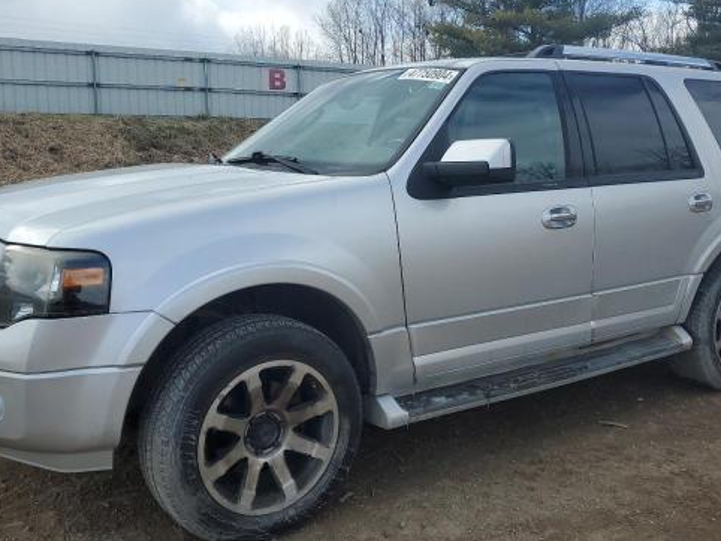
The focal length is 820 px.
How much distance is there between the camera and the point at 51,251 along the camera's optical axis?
2.77 m

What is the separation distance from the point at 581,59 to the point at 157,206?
2.67 meters

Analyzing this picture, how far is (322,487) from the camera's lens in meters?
3.28

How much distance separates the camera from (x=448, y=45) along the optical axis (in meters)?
30.6

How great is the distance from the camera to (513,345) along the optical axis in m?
3.82

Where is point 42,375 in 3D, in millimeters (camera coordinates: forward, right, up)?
(2725, -1048, -347)

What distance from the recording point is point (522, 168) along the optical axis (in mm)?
3897

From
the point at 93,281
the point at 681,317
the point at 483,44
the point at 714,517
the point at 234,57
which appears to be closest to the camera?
the point at 93,281

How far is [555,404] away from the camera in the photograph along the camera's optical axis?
15.7 feet

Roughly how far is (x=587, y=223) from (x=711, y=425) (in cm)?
141

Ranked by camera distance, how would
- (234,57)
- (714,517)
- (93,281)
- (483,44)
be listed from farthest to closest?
1. (483,44)
2. (234,57)
3. (714,517)
4. (93,281)

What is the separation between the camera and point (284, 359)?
10.2ft

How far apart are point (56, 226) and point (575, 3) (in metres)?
31.5

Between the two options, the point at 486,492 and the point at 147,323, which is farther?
the point at 486,492

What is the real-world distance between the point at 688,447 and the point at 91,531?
286 centimetres

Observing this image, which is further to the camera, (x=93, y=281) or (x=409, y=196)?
(x=409, y=196)

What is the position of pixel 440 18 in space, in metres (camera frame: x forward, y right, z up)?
(41.51, 4.11, 12.95)

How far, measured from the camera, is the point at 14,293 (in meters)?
2.81

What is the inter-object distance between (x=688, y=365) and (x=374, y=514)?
2.49 meters

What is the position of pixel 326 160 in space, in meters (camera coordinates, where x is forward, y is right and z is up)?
(3.75, -0.15, 0.51)

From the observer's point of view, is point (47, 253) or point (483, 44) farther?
point (483, 44)

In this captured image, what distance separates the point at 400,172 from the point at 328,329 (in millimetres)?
734

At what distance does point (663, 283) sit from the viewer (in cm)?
447
